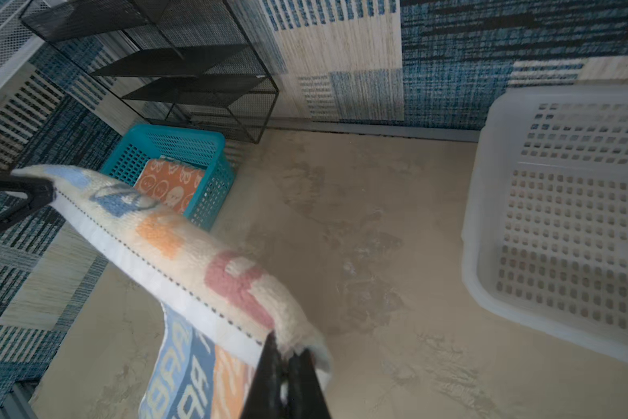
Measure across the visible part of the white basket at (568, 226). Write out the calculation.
Actual size ≈ 26.7 cm
Edge pixels: (568, 86), (568, 340)
Size in the image = 340 − 86 = 254 px
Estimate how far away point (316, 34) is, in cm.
45.9
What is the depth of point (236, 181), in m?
0.62
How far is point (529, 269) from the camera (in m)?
0.34
